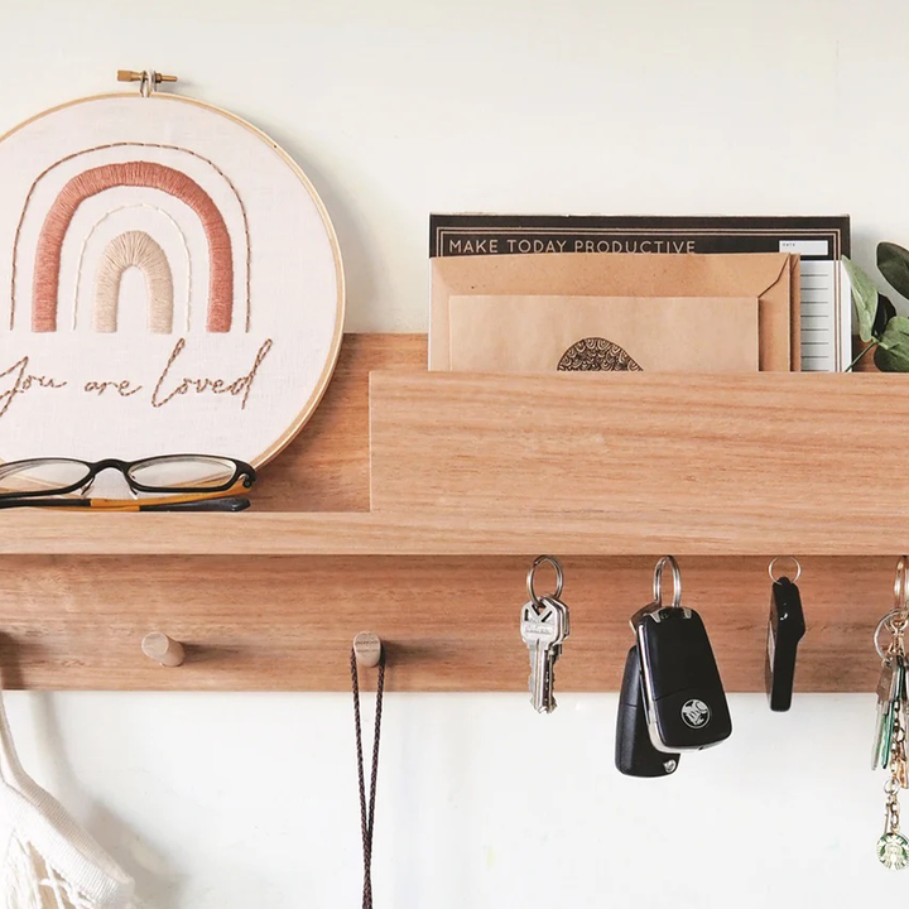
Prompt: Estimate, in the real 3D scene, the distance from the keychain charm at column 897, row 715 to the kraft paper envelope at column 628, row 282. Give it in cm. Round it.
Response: About 25 centimetres.

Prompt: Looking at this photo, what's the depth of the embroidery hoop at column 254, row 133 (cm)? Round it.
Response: About 62 centimetres.

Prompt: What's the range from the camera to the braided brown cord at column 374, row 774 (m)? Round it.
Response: About 0.61 metres.

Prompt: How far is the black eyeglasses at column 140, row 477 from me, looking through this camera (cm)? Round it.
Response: About 61 centimetres.

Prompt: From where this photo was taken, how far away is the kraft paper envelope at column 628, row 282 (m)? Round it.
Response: About 0.59 metres.

